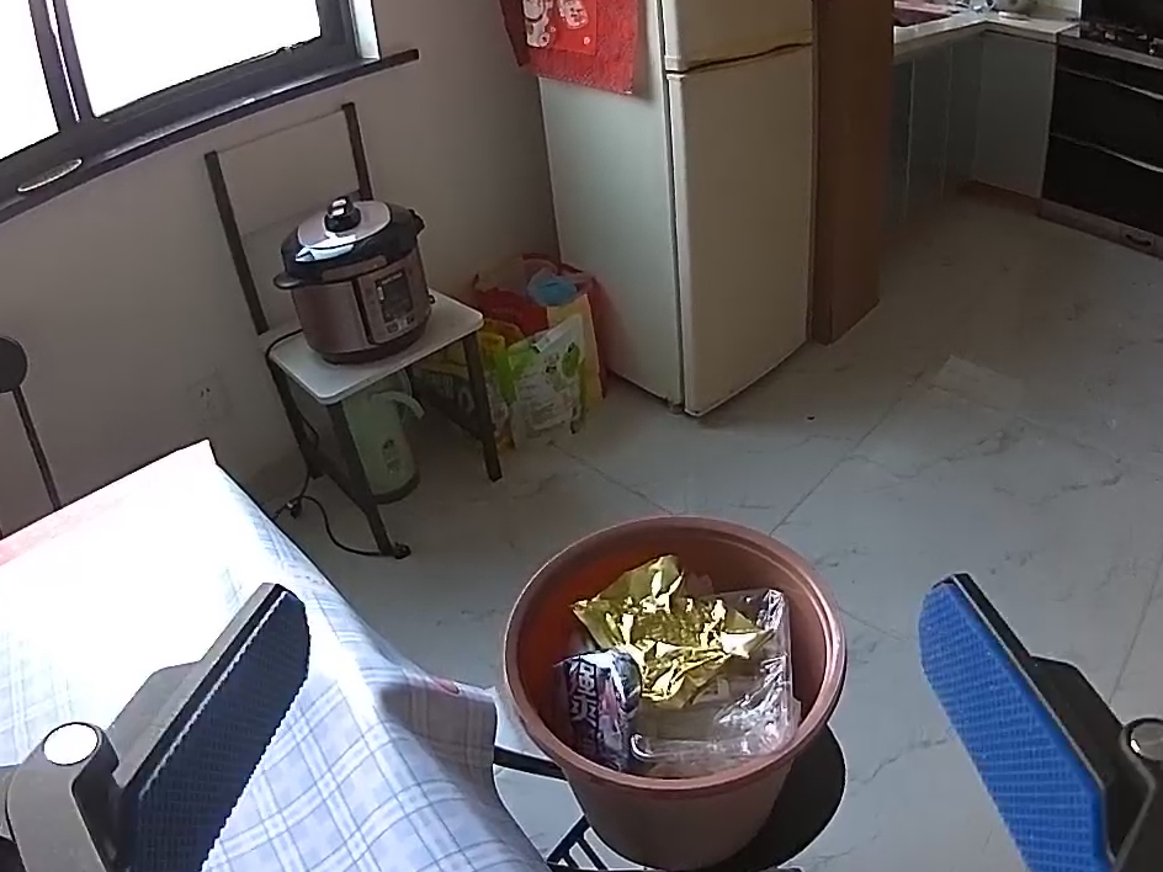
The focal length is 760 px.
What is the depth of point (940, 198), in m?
2.900
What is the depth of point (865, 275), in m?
2.149
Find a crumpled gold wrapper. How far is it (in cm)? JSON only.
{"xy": [670, 633], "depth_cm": 58.5}
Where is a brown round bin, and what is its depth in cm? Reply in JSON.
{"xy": [676, 793], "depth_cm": 44.0}
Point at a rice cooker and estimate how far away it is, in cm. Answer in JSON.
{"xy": [356, 294], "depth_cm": 134.3}
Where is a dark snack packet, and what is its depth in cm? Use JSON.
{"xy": [603, 695], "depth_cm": 52.8}
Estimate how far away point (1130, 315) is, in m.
2.131
